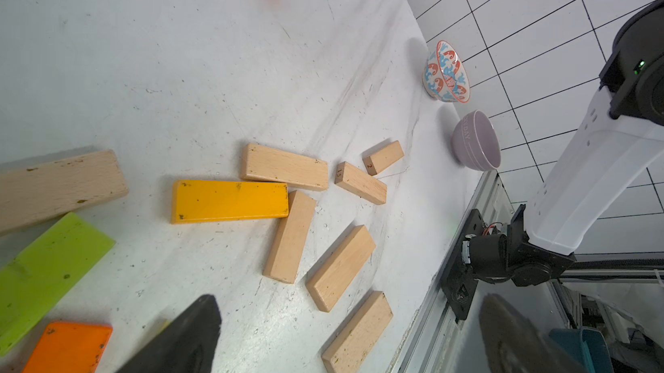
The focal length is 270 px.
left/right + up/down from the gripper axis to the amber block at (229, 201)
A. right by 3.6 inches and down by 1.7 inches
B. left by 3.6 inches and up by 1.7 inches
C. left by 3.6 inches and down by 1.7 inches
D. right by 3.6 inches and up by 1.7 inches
C.
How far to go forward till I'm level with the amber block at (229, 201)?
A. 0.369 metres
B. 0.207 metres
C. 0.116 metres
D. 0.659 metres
C.
